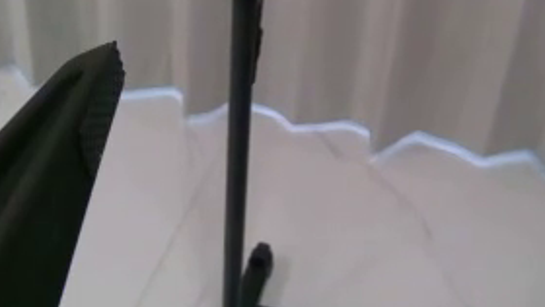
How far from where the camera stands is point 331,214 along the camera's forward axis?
3.894 feet

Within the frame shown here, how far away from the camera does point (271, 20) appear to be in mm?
1298

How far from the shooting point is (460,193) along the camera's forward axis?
1.261 m

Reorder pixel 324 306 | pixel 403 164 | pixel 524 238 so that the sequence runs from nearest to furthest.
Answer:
1. pixel 324 306
2. pixel 524 238
3. pixel 403 164

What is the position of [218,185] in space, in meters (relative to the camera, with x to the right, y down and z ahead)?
(-0.099, 0.058, 1.223)

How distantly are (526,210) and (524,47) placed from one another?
1.057 ft

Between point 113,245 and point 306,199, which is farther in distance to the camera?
point 306,199

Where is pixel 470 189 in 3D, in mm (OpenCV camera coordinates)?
(400, 72, 1275)

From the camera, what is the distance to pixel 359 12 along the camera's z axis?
4.082 feet

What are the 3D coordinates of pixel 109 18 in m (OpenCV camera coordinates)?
(-0.345, -0.290, 1.351)

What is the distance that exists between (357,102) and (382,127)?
0.082m

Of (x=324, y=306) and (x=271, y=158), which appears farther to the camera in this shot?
(x=271, y=158)

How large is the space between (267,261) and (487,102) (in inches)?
22.59

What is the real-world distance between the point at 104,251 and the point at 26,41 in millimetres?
576

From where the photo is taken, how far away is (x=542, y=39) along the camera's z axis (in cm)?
118.2

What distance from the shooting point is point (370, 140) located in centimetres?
133.3

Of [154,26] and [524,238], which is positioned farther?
[154,26]

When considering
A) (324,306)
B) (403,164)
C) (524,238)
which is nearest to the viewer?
(324,306)

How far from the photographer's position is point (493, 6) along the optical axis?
1.172 metres

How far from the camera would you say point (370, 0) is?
121.9 centimetres

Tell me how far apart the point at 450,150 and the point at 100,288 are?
76.9 cm

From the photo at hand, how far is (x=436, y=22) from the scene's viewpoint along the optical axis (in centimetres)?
122.6

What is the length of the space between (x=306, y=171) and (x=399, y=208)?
19.8 centimetres
